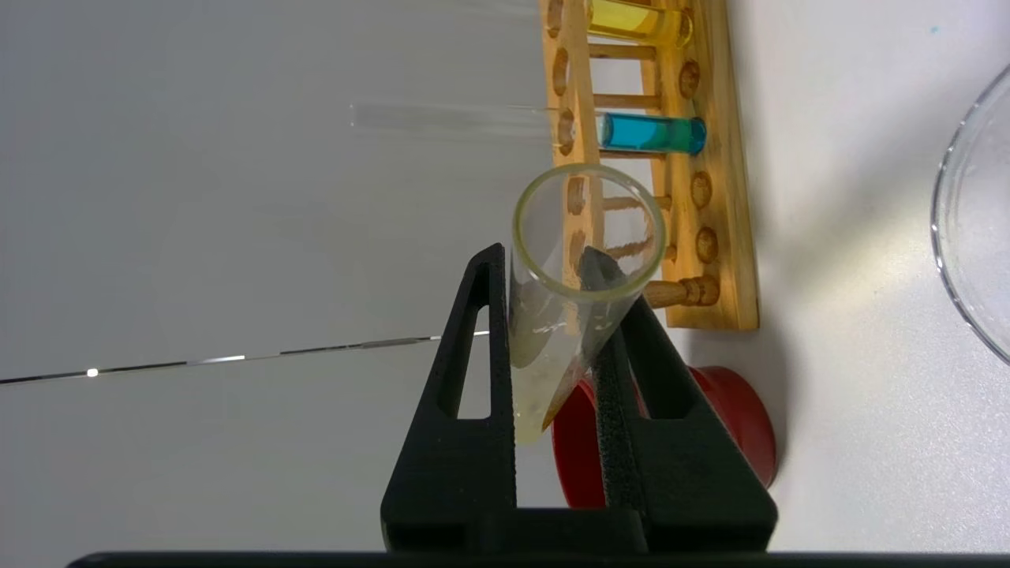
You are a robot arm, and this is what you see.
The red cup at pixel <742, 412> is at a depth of 24.6 centimetres.
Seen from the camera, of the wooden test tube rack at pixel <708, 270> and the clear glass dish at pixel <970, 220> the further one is the wooden test tube rack.
